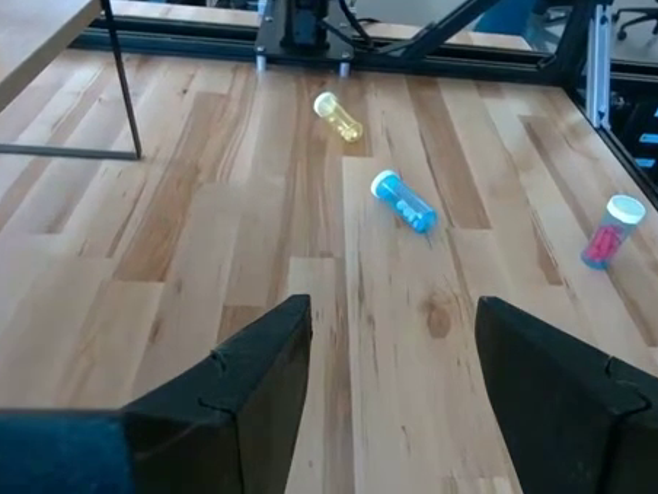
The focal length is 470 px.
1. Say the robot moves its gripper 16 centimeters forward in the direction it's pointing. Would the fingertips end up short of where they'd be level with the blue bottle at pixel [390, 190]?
Yes.
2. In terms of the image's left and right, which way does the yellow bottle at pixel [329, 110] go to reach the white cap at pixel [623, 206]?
Right.
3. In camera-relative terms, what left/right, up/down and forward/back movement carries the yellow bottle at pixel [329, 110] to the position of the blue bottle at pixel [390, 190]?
Right by 6 centimeters, down by 10 centimeters, back by 9 centimeters.
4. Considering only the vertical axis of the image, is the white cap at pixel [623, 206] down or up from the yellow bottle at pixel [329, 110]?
Down.
